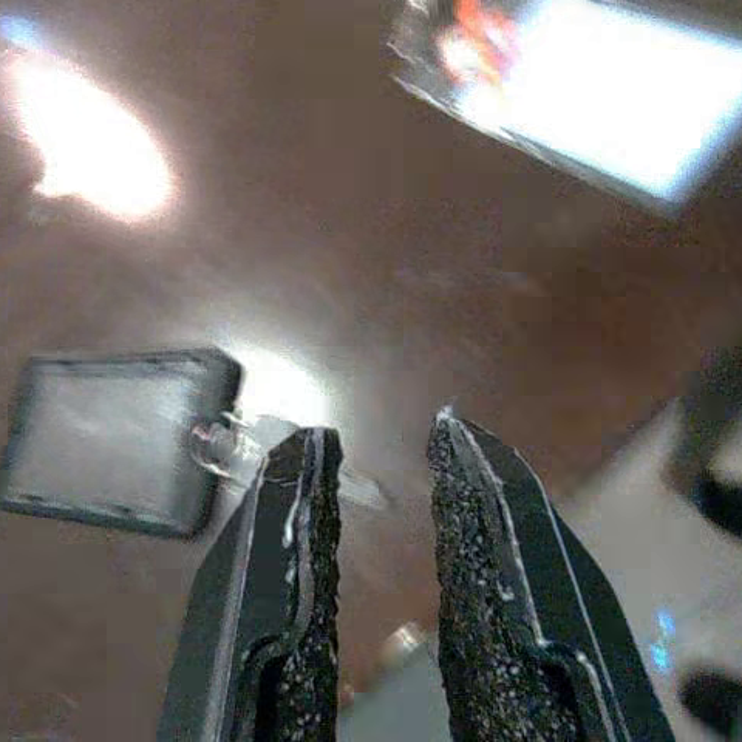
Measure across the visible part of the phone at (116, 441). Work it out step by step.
Actual size ≈ 6.9 cm
Edges: (101, 526), (132, 352)
Size in the image = √((132 - 101)² + (526 - 352)²) = 177 px
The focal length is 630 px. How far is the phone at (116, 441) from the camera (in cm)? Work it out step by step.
Distance = focal length · actual size / size in the image = 630 · 6.9 / 177 = 24.6 cm
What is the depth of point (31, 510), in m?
0.251
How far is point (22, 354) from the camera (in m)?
0.287
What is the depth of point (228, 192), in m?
0.273
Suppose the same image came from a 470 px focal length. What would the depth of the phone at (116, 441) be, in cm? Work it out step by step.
Distance = focal length · actual size / size in the image = 470 · 6.9 / 177 = 18.3 cm
